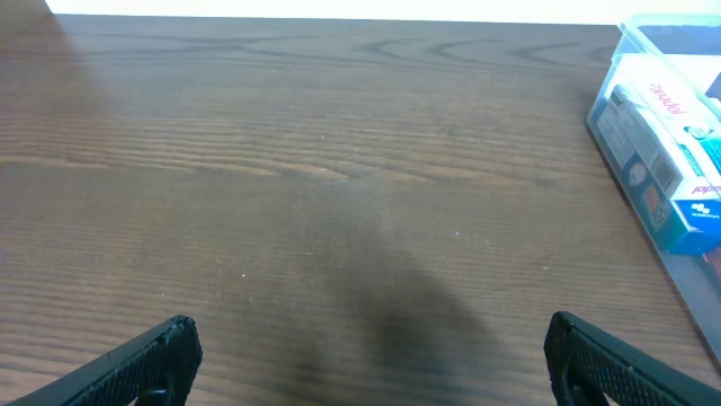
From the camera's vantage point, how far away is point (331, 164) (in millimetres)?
334

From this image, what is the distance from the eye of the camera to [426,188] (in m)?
0.311

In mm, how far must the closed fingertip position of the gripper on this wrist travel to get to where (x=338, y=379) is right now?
133

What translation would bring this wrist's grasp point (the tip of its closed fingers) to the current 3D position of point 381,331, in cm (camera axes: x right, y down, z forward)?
(1.2, 4.5, 13.3)

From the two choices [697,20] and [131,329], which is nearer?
[131,329]

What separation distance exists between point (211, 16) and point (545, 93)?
502 mm

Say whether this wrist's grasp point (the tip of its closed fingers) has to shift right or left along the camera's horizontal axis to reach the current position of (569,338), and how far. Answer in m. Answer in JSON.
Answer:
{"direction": "right", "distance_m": 0.049}

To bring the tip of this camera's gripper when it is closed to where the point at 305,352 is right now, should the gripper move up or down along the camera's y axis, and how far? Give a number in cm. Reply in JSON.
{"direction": "down", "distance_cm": 5.6}

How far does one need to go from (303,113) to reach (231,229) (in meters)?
0.161

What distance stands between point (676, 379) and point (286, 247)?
237 millimetres

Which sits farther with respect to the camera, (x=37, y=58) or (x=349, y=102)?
(x=37, y=58)

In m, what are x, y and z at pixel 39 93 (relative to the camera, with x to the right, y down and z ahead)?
(-0.379, -0.130, 0.424)

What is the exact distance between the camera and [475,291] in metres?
0.245

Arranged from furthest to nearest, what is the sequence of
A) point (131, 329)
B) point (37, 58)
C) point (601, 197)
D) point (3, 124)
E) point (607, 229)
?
point (37, 58)
point (3, 124)
point (601, 197)
point (607, 229)
point (131, 329)

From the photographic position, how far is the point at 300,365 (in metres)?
0.214

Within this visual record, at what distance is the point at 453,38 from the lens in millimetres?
503

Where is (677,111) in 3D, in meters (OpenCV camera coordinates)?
(0.240, -0.071, 0.276)

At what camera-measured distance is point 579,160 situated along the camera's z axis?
1.092 ft

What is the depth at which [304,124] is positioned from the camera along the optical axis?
0.375 metres

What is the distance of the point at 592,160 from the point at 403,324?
24.0cm

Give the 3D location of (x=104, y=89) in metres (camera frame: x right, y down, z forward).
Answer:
(-0.307, -0.135, 0.428)

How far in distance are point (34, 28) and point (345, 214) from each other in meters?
0.612

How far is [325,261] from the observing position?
0.264 metres

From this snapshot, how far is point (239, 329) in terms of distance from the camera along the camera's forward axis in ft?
0.753

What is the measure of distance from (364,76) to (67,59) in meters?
0.399

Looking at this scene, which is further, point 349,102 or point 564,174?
point 349,102

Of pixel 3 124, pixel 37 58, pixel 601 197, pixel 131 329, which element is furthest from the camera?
pixel 37 58
